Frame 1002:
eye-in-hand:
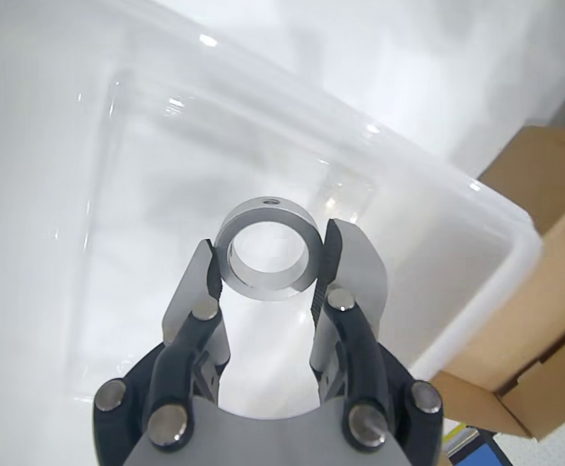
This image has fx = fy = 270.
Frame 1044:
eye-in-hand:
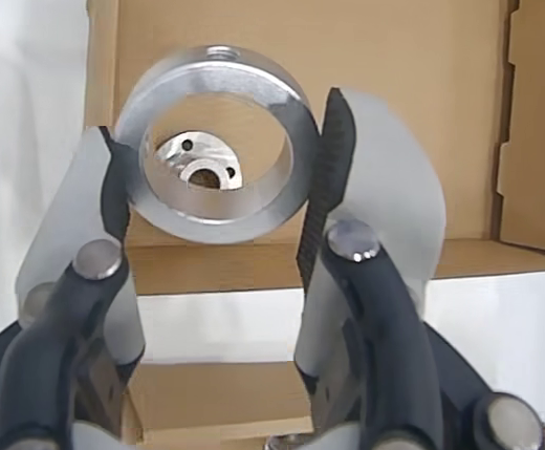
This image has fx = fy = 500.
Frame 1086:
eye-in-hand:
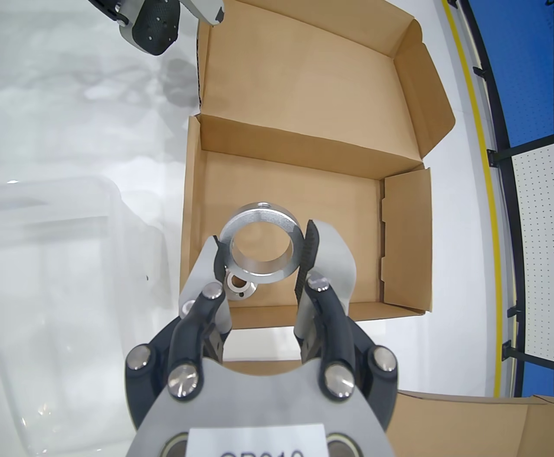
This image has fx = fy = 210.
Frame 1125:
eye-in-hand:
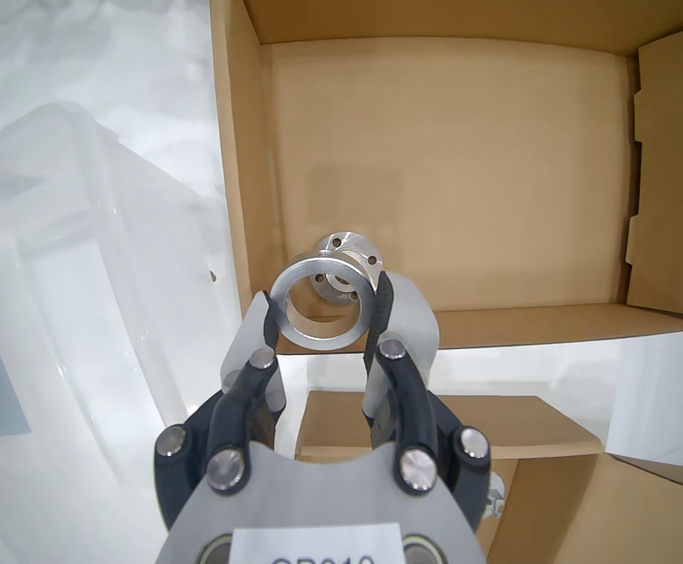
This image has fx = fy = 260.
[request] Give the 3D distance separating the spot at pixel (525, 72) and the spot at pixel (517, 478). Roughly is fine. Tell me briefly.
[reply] Best guess: 35 cm.
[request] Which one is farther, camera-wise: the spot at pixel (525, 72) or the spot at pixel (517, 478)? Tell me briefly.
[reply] The spot at pixel (517, 478) lies farther out.
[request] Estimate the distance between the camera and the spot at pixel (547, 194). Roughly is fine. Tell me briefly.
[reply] I'd say 19 cm.
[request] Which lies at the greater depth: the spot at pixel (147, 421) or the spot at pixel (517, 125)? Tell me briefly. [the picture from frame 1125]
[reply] That's the spot at pixel (147, 421).
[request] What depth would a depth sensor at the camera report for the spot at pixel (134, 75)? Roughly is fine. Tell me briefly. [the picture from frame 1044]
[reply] It's roughly 26 cm from the lens.
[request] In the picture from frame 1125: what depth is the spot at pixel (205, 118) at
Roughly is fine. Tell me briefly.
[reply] It's 20 cm away.
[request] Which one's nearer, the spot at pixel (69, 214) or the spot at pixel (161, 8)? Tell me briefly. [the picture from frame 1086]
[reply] That's the spot at pixel (161, 8).
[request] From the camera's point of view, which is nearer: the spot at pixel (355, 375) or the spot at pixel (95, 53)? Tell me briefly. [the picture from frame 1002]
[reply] The spot at pixel (355, 375), I think.
